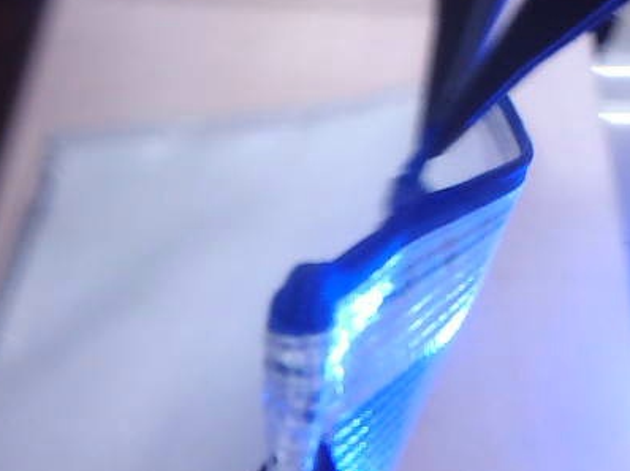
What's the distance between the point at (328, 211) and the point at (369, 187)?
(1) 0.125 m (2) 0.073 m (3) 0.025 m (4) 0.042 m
3
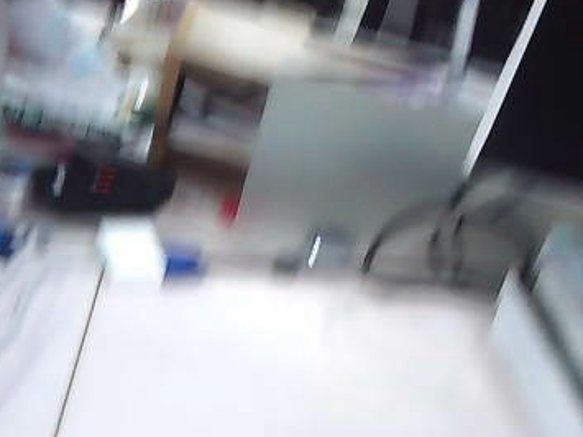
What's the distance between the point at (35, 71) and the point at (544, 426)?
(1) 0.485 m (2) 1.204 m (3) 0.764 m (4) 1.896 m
1
